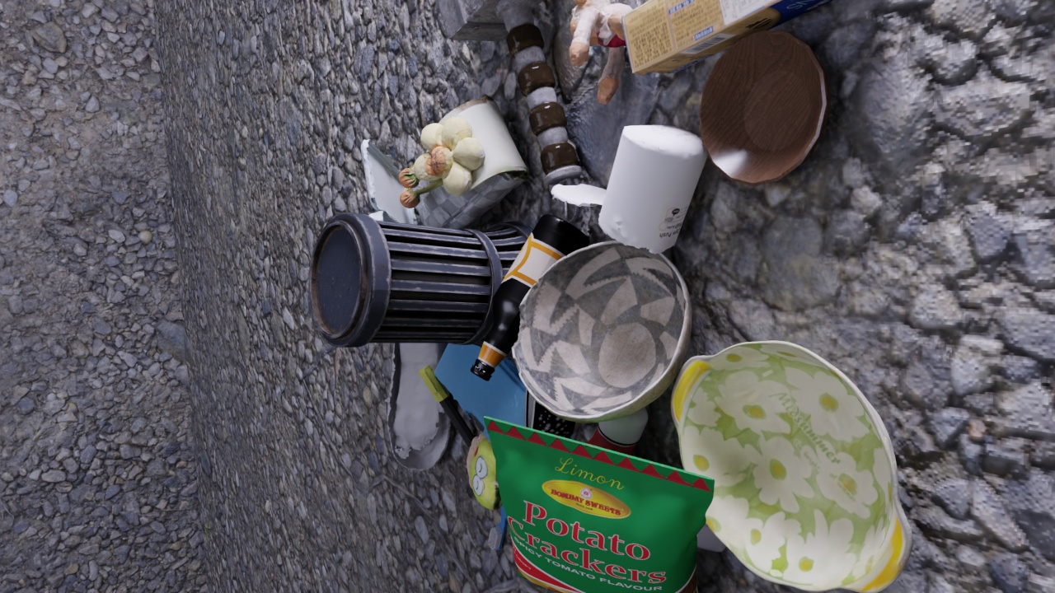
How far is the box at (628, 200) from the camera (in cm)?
69.7
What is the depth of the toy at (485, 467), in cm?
96.6
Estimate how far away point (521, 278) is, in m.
0.758
